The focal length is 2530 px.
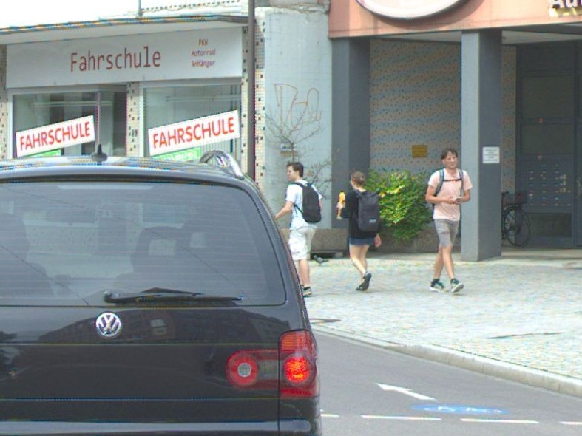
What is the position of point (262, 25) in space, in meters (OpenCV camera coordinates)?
(-0.45, -3.07, 40.66)

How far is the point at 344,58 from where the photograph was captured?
1628 inches

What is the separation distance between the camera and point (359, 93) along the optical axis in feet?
135

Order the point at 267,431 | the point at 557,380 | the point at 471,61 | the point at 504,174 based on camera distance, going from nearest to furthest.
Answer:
the point at 267,431, the point at 557,380, the point at 504,174, the point at 471,61

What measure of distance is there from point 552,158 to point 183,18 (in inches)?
265

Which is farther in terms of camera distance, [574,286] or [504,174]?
[504,174]

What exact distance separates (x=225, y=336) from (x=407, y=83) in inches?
1314

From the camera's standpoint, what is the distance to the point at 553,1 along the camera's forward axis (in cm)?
3768

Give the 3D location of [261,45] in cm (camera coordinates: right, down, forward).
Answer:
(-48, -278, 4105)

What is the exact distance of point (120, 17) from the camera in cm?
4428

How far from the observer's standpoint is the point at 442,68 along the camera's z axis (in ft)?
140

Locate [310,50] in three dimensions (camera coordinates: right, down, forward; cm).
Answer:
(31, -269, 4088)

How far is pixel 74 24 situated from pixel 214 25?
542 centimetres

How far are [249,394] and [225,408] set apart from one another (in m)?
0.10

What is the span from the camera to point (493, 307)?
30.7 meters

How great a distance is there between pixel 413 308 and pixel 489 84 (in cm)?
879

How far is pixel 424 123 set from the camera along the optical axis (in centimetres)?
4250

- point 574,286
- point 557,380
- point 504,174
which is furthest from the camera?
point 504,174

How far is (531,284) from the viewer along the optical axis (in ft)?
112

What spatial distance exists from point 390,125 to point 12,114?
12.5m

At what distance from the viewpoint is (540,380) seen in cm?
2221

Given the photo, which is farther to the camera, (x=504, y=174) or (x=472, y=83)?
(x=472, y=83)
